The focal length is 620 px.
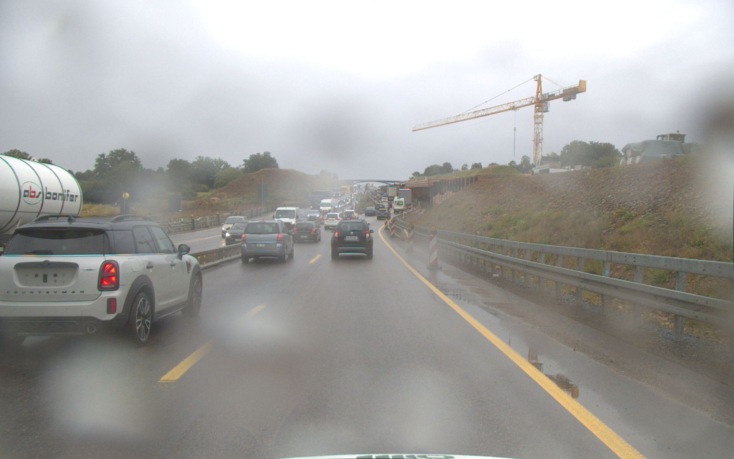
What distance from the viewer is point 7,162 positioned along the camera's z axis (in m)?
16.9

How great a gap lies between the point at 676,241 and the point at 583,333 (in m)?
12.2

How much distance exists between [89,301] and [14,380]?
1.04 m

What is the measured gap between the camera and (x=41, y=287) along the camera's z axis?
653 centimetres

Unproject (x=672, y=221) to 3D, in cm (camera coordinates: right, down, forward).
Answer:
(1052, -15, 2167)

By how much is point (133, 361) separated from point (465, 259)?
2050cm

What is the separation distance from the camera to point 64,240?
6635mm

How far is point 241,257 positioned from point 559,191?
23.9 meters

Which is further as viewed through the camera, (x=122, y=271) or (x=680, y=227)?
(x=680, y=227)

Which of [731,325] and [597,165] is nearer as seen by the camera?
[731,325]

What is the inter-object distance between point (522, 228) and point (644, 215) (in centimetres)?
728

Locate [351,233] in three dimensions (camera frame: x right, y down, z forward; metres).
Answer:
(-0.89, 0.33, 25.78)

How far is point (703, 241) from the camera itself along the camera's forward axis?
60.4 feet

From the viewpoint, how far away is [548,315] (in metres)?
10.9

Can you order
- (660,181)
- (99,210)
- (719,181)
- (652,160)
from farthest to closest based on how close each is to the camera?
(652,160) → (660,181) → (719,181) → (99,210)

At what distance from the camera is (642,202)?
26.6 metres

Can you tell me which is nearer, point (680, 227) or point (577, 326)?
point (577, 326)

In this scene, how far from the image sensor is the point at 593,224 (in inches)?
1029

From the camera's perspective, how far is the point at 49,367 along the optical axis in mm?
6463

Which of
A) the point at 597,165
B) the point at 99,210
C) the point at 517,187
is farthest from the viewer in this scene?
the point at 517,187

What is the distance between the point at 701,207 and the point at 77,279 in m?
21.2

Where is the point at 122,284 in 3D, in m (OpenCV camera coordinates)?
(-2.77, 0.61, 6.83)

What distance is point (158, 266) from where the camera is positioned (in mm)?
8333
